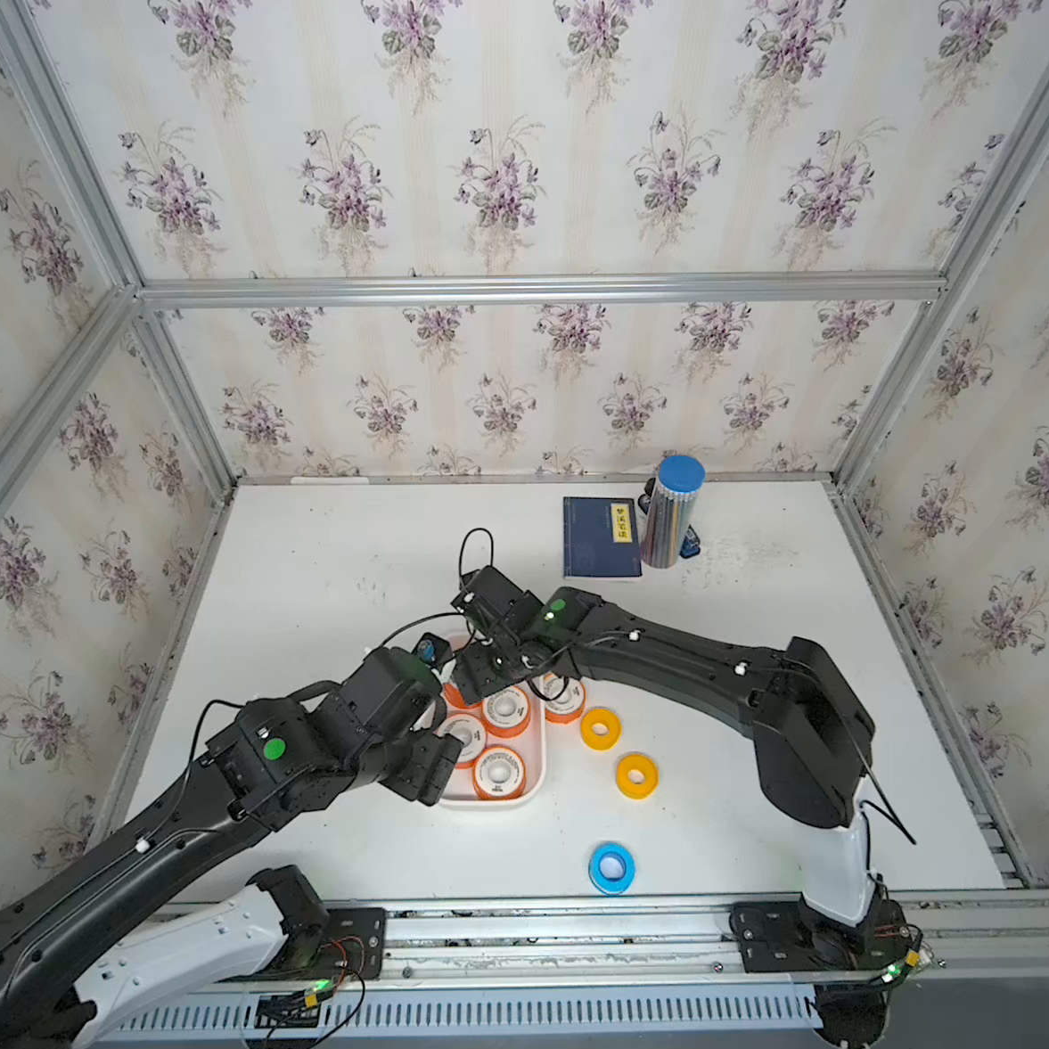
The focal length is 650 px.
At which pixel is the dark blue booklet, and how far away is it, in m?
(600, 534), 1.140 m
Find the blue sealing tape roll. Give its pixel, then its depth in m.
(611, 868), 0.800 m
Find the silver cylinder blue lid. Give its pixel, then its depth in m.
(671, 520), 1.009 m
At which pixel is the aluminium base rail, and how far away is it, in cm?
(456, 967), 73.7 cm
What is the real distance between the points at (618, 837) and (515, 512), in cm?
57.8
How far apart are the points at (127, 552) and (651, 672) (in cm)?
81.6
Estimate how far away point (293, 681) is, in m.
0.537
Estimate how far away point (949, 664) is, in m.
1.018
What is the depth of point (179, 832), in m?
0.430
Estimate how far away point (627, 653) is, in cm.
57.5
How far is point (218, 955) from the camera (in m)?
0.567
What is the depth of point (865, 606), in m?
1.073
